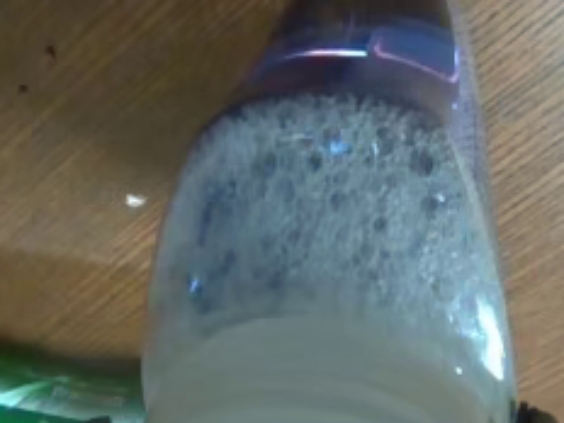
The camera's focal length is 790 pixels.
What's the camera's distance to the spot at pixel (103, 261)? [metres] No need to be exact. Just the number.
0.22
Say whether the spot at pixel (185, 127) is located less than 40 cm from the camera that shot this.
Yes.
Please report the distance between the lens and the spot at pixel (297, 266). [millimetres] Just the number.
91
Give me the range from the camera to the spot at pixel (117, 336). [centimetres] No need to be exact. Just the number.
23
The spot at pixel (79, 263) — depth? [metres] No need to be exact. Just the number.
0.22
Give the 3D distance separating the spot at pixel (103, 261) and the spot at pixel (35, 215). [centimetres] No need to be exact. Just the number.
2
